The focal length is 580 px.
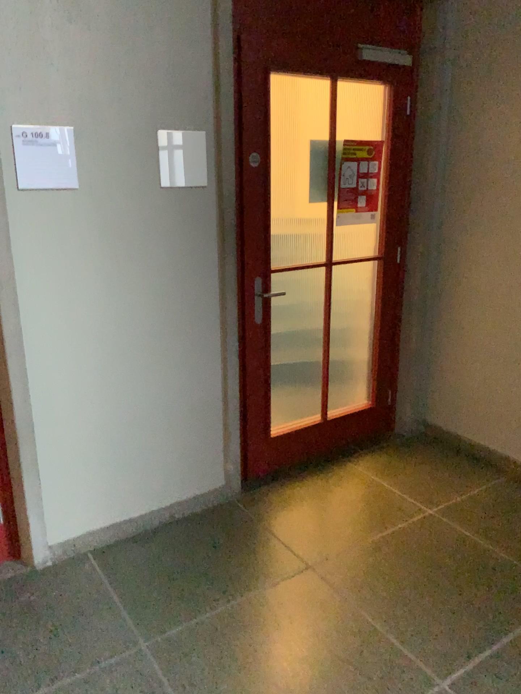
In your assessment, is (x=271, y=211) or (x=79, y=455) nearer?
(x=79, y=455)

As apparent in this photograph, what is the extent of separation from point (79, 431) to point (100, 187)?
98 centimetres

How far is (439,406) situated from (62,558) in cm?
225

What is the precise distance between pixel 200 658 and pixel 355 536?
0.90 m

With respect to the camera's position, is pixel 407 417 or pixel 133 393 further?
pixel 407 417

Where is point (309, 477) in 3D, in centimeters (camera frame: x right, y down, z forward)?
(26, 73, 305)

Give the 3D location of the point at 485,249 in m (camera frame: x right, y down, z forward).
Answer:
(1.19, -0.47, 3.04)

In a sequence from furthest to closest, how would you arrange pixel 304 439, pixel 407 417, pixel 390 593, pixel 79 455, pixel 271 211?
pixel 407 417 → pixel 304 439 → pixel 271 211 → pixel 79 455 → pixel 390 593

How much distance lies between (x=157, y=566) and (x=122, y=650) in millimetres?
446

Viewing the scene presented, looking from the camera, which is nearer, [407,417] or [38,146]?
[38,146]

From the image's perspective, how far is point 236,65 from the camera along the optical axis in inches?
95.4

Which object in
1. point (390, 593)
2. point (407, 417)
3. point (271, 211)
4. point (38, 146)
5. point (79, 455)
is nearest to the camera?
point (38, 146)

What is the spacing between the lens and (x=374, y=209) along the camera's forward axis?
10.1 ft

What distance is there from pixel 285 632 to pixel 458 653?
58cm

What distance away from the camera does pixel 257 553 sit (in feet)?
8.04

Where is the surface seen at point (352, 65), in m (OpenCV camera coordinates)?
(0.45, -1.33, 2.80)

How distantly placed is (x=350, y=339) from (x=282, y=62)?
1434 millimetres

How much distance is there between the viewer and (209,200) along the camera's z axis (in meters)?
2.46

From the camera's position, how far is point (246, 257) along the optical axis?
266 cm

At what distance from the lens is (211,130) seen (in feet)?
7.84

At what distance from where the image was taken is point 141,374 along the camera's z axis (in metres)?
2.45

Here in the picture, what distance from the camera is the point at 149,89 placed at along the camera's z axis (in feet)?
7.25

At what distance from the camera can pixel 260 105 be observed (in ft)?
8.33
